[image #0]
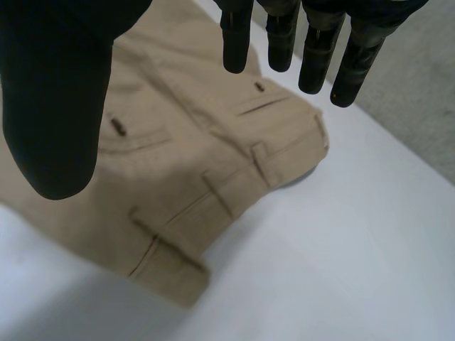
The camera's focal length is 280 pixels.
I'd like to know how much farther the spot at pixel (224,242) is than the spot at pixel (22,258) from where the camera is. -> 8.8 cm
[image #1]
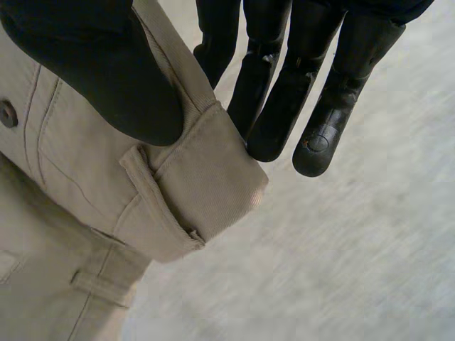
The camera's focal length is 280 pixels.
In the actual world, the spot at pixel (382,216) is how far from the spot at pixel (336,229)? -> 10.0 cm
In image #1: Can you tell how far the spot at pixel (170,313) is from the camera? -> 58.6 cm
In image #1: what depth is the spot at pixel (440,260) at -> 57.2 cm
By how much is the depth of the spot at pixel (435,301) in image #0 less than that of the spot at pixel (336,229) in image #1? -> 15.4 cm
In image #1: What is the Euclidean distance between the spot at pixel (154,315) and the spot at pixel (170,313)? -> 3.5 cm
